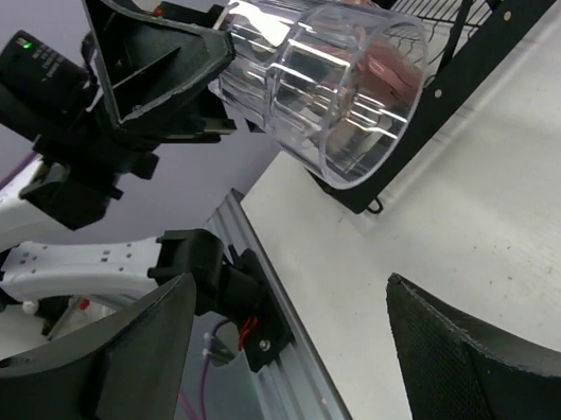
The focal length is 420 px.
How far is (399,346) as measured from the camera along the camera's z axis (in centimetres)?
13.5

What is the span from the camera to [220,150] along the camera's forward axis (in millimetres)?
771

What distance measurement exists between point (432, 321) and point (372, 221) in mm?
384

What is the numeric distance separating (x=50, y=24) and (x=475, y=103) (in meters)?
0.584

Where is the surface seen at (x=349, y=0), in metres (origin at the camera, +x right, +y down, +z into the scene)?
(0.077, -0.234, 0.471)

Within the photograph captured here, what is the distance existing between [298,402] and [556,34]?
0.456m

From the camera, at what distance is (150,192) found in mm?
769

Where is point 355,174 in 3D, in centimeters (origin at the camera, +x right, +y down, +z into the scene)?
(4.0, -1.9, 22.3)

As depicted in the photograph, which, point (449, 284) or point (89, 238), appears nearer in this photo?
point (449, 284)

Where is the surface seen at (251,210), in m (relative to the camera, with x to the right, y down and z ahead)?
(-0.049, 0.002, 0.718)

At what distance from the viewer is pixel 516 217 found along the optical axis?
13.72 inches

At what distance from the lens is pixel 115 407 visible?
84 mm

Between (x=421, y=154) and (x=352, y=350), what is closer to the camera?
(x=352, y=350)

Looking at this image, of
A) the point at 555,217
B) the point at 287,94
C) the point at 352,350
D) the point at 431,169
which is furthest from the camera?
the point at 431,169

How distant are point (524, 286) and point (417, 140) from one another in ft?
0.616

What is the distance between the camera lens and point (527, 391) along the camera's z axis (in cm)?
6.0

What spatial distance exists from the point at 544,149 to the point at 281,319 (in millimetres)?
326

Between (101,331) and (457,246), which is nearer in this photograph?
(101,331)

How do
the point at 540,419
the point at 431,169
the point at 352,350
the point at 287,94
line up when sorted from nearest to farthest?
the point at 540,419, the point at 287,94, the point at 352,350, the point at 431,169

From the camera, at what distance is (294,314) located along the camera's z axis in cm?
50.2

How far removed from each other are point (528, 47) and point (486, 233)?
217 mm

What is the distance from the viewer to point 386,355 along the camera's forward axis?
37.9 cm

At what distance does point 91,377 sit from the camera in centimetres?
7.5
